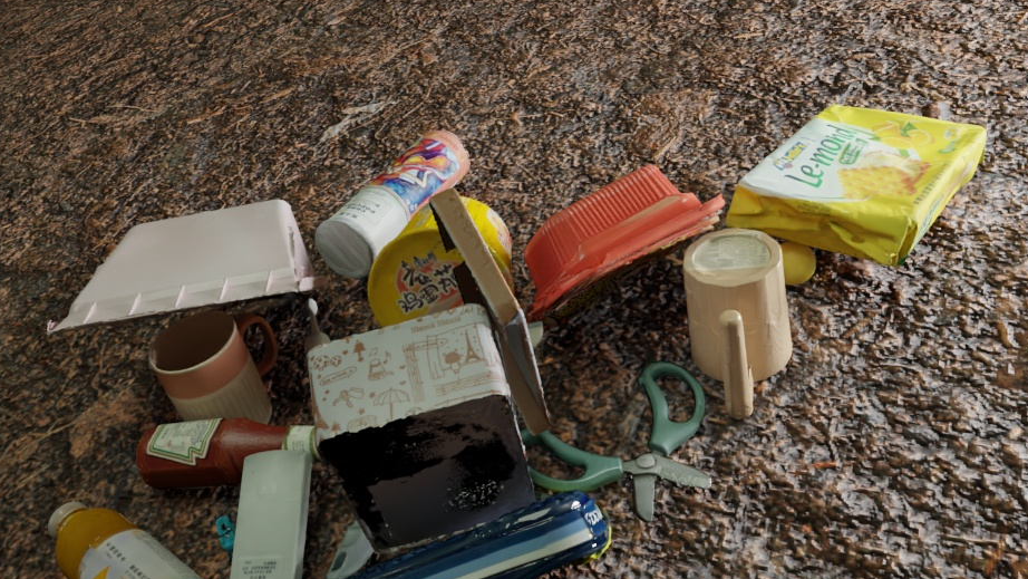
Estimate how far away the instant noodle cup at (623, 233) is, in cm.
90.9
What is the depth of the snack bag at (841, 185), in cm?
94.5
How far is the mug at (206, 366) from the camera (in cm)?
95.4
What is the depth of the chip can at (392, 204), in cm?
112.0
